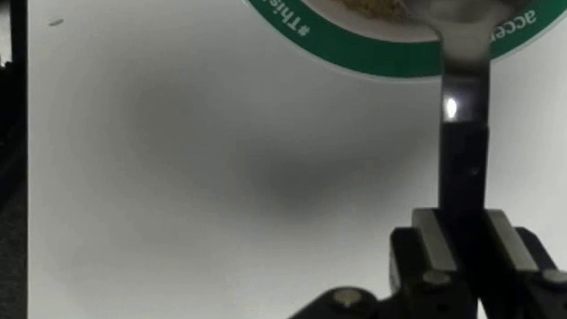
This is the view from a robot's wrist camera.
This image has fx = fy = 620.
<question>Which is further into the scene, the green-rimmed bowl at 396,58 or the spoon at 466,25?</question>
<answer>the green-rimmed bowl</answer>
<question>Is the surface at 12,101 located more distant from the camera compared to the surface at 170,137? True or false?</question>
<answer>true</answer>
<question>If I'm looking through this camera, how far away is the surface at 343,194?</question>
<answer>approx. 35.1 centimeters</answer>
